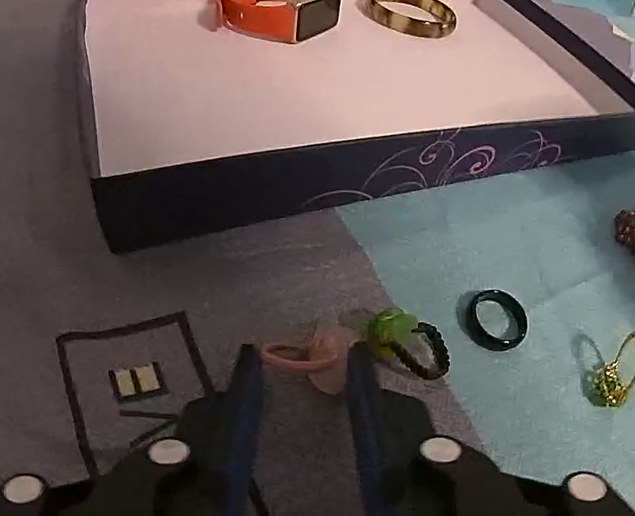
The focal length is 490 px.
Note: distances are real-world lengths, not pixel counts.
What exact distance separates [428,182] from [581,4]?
50.8 centimetres

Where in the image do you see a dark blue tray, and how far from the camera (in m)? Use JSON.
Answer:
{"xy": [362, 193], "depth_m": 0.171}

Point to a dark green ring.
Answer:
[497,321]

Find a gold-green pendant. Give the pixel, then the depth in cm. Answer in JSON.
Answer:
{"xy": [610, 370], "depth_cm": 14.3}

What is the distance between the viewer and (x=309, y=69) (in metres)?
0.225

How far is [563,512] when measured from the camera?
0.213 feet

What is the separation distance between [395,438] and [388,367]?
5.2cm

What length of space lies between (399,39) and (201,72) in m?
0.124

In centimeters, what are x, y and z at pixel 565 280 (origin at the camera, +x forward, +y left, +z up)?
(17.0, -9.6, -0.9)

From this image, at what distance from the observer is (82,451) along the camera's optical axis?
105 millimetres

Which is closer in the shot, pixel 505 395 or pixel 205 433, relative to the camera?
pixel 205 433

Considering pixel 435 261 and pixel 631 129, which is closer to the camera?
pixel 435 261

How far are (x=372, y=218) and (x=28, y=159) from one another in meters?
0.134

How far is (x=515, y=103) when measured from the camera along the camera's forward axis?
0.797ft

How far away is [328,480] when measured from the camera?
114 mm

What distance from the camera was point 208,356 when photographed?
0.426 feet

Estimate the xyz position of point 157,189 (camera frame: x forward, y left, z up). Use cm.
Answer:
(13.1, 4.5, 1.9)

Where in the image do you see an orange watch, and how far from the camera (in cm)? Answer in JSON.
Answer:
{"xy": [279, 9], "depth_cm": 22.4}

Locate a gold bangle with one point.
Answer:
[413,13]

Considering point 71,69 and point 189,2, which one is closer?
point 71,69

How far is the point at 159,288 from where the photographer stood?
0.459ft

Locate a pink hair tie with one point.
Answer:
[310, 359]

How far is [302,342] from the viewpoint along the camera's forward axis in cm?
13.8
